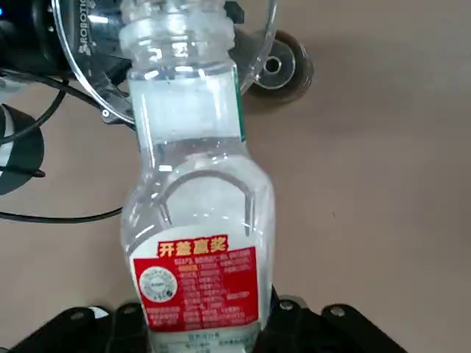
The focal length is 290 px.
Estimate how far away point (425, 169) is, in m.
0.435
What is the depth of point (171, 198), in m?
0.094
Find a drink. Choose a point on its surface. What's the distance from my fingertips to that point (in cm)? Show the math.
Where the fingertips would meet: at (220, 277), depth: about 15.6 cm
Drink: at (199, 176), depth: about 9.6 cm
Forward = object depth - fingertip depth = 9.6 - 15.6 = -6.0 cm
Right of the fingertips: about -0.4 cm
Down from the fingertips: about -5.5 cm
Straight-line distance = sqrt(forward^2 + right^2 + down^2) = sqrt((-6.0)^2 + (-0.4)^2 + (-5.5)^2) = 8.1 cm
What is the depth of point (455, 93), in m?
0.402
